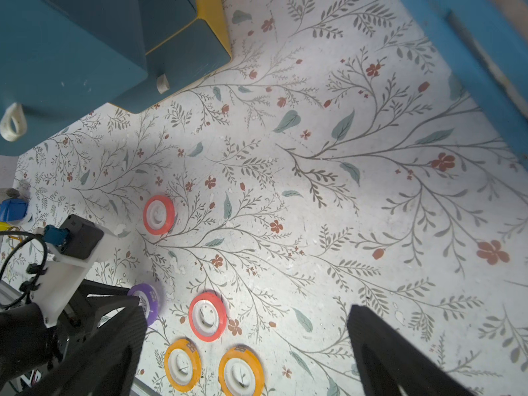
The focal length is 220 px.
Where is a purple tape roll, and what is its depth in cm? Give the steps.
Pixel: (142, 290)
Edges: (136, 284), (157, 316)
Size in pixels = sqrt((157 - 136)**2 + (316 - 284)**2) = 38 px
Actual size ~ 5.1 cm
Distance = focal length * actual size / size in pixels = 220 * 5.1 / 38 = 29.5 cm
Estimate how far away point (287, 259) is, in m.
0.248
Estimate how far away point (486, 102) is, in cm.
18.1
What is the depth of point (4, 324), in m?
0.199
